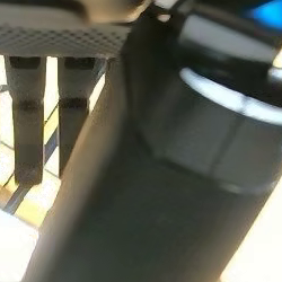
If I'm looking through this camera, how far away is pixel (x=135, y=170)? About 6.0 cm from the camera.
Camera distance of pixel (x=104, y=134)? Approximately 6.5 cm.
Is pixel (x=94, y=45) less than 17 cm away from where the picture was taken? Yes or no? Yes
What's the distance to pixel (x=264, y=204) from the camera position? I'd estimate 7.2 cm.
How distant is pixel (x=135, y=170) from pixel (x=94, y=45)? 3.2 cm or so.
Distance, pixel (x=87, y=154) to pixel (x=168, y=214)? I'd say 1.9 cm.
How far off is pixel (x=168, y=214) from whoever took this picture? Approximately 6.2 cm.
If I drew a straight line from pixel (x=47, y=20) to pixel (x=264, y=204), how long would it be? It comes to 5.4 cm.
